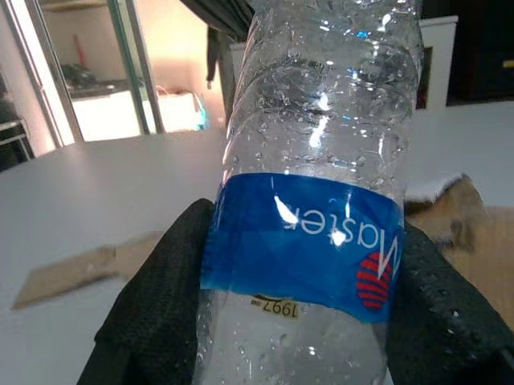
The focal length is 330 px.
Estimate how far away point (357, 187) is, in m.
0.068
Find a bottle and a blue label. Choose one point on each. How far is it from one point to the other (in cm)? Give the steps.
Bottle: pixel (302, 254), depth ~ 6.4 cm
Blue label: pixel (295, 237), depth ~ 6.4 cm
Difference in the image plane ~ 0.4 cm
Depth difference = 6.4 - 6.4 = 0.0 cm
Straight-line distance = sqrt(difference in the image plane**2 + depth difference**2) = sqrt(0.4**2 + 0.0**2) = 0.4 cm
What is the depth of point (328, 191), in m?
0.066
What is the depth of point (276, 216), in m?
0.066
